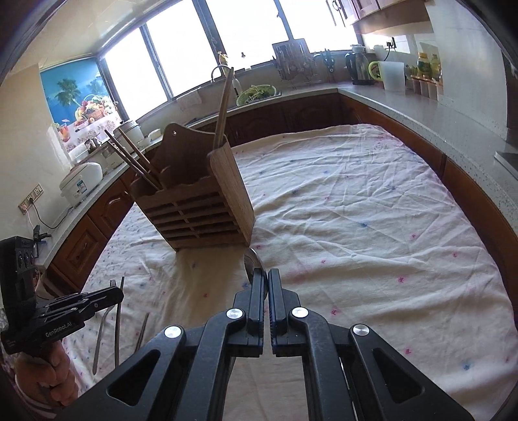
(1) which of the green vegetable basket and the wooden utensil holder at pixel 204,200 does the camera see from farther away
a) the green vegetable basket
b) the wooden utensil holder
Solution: a
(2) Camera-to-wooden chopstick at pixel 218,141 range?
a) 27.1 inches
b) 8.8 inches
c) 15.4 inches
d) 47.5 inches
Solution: b
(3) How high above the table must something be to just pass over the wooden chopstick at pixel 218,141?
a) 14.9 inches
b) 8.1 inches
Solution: b
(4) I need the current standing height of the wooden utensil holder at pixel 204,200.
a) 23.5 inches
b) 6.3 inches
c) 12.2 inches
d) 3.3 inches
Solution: b
